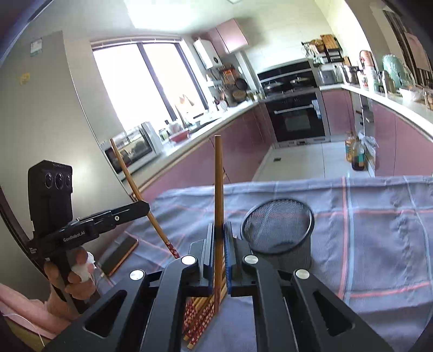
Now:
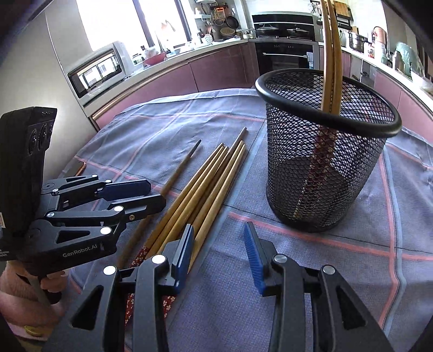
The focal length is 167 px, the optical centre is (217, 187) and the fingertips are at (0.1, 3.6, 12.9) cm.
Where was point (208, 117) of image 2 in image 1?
[228, 213]
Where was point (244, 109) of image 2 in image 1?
[252, 204]
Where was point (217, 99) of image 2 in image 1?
[233, 195]
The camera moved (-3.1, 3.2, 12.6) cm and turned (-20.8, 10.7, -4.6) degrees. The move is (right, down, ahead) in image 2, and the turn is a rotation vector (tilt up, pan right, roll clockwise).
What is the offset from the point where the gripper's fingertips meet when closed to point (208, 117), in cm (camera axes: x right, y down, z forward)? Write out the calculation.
Same point in image 1: (228, 213)
Lens distortion: too large to triangulate
Estimated depth ~ 24.9 cm
Right of the camera ~ -1.4 cm
Down from the camera ~ -11.2 cm
Offset = (right, down, depth) - fingertips = (-1.4, -11.2, 24.9) - (0.1, 3.6, 12.9) = (-1.5, -14.8, 12.0) cm
Would closing now pinch that exact spot? no
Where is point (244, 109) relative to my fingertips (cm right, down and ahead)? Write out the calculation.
Same point in image 1: (252, 204)
Lens distortion: too large to triangulate
Estimated depth ~ 24.5 cm
Right of the camera ~ 4.3 cm
Down from the camera ~ -12.6 cm
Offset = (right, down, depth) - fingertips = (4.3, -12.6, 24.5) - (0.1, 3.6, 12.9) = (4.2, -16.2, 11.6) cm
Would closing now pinch that exact spot? no
